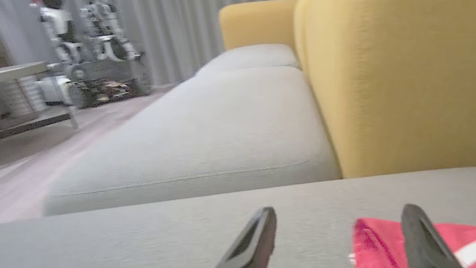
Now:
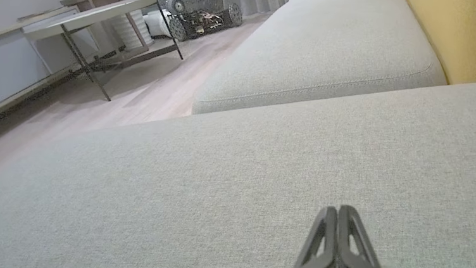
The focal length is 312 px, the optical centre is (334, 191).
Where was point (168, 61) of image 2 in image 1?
[59, 131]
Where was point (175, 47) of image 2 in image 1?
[68, 116]
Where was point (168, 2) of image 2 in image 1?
[67, 68]
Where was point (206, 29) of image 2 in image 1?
[110, 97]
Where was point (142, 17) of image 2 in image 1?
[34, 83]
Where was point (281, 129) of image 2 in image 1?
[113, 252]
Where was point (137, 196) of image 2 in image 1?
out of view
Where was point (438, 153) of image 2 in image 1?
out of view
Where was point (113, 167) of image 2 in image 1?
out of view
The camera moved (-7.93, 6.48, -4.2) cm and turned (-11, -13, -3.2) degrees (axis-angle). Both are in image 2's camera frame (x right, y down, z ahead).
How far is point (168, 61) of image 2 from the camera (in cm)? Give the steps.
Match in image 1: (59, 131)
Lens distortion: too large to triangulate
Depth by eye: about 239.6 cm
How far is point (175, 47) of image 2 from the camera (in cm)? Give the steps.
Match in image 1: (68, 116)
Lens distortion: too large to triangulate
Depth by eye: about 232.0 cm
